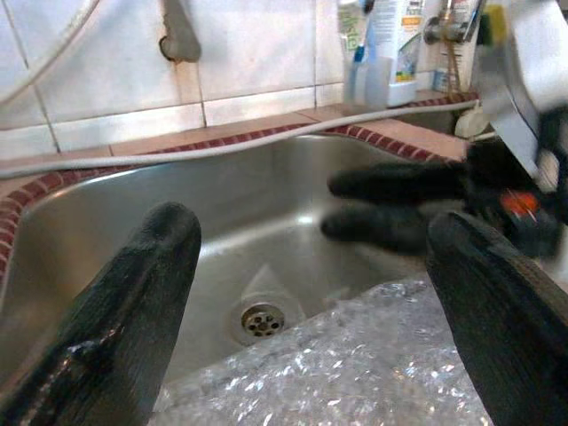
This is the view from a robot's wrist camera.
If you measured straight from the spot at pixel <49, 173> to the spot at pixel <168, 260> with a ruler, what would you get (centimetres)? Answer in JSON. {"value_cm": 37.8}
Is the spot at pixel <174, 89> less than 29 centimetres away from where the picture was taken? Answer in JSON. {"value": false}
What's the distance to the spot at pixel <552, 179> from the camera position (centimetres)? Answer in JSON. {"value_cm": 14.2}
